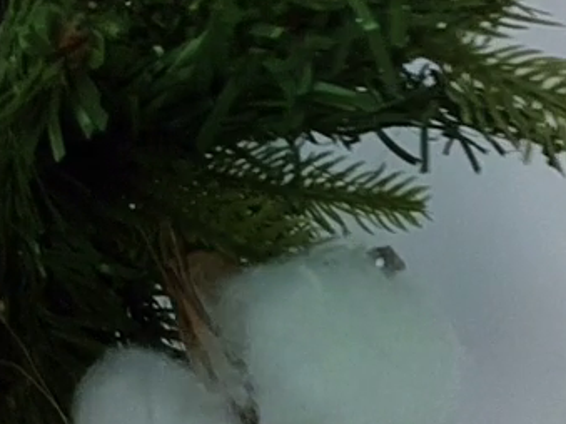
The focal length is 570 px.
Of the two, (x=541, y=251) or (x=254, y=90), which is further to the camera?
(x=541, y=251)

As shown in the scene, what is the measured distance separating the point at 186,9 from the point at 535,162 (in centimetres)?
40.2

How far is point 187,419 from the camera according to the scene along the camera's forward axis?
0.087m

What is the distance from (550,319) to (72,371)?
389 millimetres

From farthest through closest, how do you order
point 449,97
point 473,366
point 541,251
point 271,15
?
1. point 473,366
2. point 541,251
3. point 449,97
4. point 271,15

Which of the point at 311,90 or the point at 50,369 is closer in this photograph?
the point at 311,90

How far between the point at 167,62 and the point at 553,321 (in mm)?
401

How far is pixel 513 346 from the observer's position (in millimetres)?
422

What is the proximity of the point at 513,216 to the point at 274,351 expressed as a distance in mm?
397

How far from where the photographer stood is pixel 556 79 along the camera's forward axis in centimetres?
8.9

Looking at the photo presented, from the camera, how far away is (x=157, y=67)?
0.287 feet

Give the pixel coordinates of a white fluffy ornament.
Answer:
[343, 354]

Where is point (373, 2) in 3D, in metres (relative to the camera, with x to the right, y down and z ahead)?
(0.012, -0.028, 0.072)

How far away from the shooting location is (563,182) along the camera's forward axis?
40.8 centimetres

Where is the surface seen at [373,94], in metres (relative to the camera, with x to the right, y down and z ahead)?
(0.013, -0.018, 0.085)

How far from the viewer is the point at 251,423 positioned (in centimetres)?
8.6

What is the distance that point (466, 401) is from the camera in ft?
1.453

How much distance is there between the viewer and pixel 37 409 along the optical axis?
0.348ft
